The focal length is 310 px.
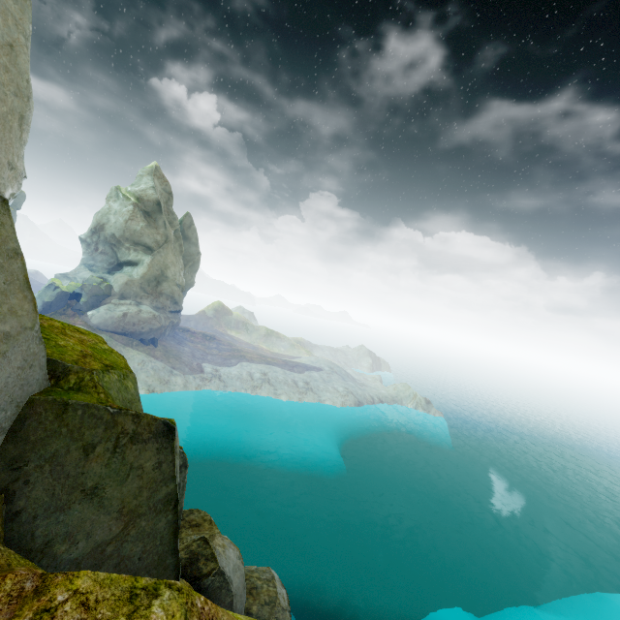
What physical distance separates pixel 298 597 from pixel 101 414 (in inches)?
1201

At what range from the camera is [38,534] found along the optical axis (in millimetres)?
6289

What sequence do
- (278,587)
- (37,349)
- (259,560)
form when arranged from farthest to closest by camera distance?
(259,560), (278,587), (37,349)

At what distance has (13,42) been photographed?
1009 cm

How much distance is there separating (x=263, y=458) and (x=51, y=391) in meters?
32.8

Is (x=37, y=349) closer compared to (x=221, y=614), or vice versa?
(x=221, y=614)

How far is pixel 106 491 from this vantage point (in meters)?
7.24

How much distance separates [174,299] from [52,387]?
47787mm

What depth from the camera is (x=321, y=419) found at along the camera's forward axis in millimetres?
46094

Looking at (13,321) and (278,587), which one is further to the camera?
(278,587)

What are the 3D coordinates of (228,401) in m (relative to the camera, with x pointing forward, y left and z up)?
(44.09, 11.64, -13.02)

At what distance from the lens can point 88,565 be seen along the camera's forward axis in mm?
6746

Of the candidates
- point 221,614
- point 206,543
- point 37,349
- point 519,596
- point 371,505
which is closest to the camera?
point 221,614

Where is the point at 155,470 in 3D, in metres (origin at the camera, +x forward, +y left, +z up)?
(8.09, 4.03, -4.19)

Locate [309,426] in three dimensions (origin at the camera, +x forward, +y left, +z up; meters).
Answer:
(42.91, 0.07, -16.16)

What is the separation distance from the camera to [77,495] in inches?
271

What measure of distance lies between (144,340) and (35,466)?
41.3 meters

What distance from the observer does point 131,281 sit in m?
46.8

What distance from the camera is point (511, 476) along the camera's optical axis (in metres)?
63.7

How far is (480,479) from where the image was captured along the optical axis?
5766cm

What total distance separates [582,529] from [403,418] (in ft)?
99.7

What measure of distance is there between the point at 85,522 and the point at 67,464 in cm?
134

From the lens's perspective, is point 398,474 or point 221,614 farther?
point 398,474
